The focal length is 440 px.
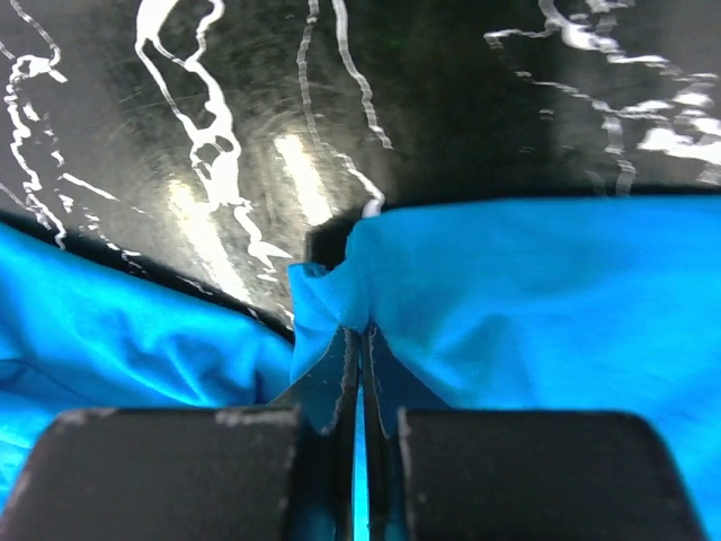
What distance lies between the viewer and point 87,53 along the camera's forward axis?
0.388ft

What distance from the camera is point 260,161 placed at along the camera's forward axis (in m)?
0.127

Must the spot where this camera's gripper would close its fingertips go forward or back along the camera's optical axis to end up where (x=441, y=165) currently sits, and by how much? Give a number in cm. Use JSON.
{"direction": "back", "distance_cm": 3.0}

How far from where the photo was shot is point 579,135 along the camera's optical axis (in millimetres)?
109

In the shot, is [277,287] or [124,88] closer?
[124,88]

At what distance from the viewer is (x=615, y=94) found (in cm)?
10.3

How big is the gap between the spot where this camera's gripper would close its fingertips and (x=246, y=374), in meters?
0.049

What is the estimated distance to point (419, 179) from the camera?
0.122 m

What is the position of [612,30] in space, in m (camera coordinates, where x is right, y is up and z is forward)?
(0.055, 0.054, 0.097)

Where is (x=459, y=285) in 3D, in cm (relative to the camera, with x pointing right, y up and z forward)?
(2.8, -0.3, 13.2)

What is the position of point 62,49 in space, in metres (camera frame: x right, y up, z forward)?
(-0.082, 0.062, 0.119)

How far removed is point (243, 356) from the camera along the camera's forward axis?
162mm

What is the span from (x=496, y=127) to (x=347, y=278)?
5.9cm

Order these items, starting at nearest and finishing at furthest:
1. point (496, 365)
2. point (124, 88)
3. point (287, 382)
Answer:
1. point (124, 88)
2. point (496, 365)
3. point (287, 382)

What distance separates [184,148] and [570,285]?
119 millimetres

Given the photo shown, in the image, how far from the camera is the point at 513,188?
11.9cm

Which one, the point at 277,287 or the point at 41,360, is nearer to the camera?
the point at 277,287

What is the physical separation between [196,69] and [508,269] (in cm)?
10.1

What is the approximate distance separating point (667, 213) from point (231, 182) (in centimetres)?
12.1

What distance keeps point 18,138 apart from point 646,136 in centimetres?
18.0

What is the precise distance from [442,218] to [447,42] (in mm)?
44

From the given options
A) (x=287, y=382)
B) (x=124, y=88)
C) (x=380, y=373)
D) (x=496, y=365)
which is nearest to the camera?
(x=380, y=373)

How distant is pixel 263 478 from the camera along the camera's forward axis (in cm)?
3.1

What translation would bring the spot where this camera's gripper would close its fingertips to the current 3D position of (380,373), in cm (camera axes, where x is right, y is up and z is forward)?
(0.5, -0.2, -5.1)

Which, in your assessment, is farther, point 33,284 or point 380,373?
point 33,284

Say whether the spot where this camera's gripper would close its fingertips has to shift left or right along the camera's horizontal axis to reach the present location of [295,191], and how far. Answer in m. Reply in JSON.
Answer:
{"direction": "left", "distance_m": 0.019}

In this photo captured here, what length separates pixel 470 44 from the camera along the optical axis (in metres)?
0.102
